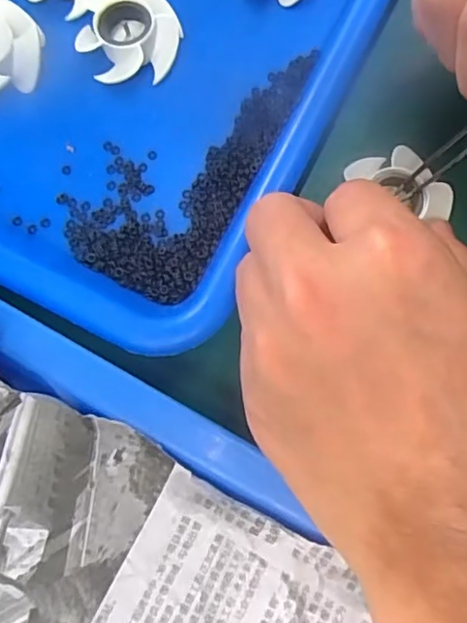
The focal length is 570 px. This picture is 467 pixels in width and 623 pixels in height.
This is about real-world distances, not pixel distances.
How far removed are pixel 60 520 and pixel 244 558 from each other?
0.061 meters

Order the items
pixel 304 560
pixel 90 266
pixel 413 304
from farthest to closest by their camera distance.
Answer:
pixel 90 266 → pixel 304 560 → pixel 413 304

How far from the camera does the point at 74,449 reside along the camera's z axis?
20.4 centimetres

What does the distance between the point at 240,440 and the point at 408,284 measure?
0.274 ft

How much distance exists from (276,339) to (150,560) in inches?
3.64

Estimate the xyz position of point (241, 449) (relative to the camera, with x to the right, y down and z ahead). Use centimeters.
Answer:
(0.3, 4.3, 19.1)

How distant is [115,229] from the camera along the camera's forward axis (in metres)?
0.235

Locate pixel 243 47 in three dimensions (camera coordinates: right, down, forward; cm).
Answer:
(0.4, -11.8, 24.3)

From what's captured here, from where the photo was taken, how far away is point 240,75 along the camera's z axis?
24.2 centimetres

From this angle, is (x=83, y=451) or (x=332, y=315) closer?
(x=332, y=315)

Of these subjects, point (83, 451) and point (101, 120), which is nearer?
point (83, 451)

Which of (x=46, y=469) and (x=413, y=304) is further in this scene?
(x=46, y=469)

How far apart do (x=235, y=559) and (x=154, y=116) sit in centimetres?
17.2

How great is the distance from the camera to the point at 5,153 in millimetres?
245

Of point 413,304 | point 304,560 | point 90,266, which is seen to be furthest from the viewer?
point 90,266

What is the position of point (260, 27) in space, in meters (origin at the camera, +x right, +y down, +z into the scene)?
(0.012, -0.129, 0.244)

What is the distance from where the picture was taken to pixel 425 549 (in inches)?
5.25

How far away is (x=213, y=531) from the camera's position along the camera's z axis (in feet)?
0.645

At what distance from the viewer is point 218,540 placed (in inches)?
7.72

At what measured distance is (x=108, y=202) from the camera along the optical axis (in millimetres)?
238

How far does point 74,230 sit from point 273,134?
3.62 inches

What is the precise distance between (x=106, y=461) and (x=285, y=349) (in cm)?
8.6

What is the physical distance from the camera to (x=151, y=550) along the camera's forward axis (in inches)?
7.80
